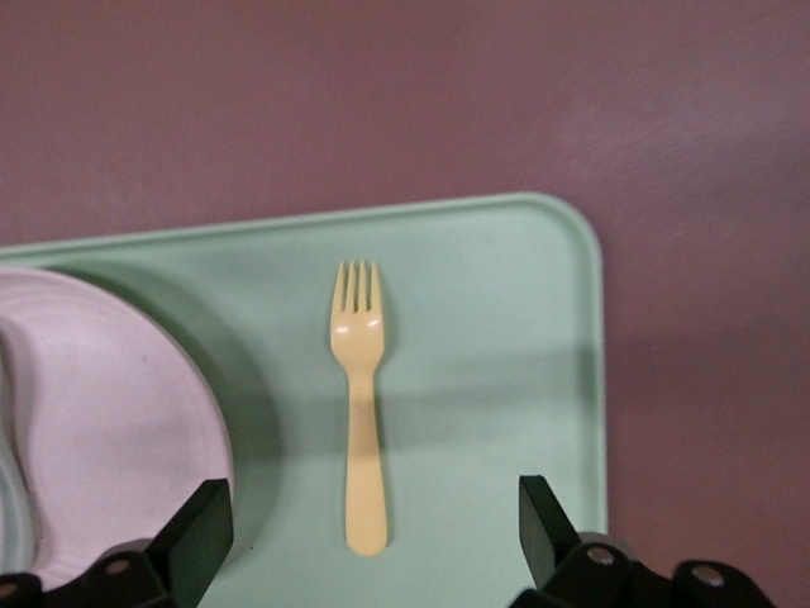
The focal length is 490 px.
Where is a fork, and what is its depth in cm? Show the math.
Location: (361, 404)
Edge pixels: (353, 261), (368, 555)
Size in the image = √((368 - 353)² + (555 - 261)²) = 294 px
Physical size ≈ 15.4 cm
Distance = focal length × physical size / size in the image = 490 × 15.4 / 294 = 25.7 cm
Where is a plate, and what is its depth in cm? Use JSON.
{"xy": [101, 404], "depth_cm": 25.7}
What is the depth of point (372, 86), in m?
0.219
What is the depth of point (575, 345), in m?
0.231
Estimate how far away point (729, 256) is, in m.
0.220
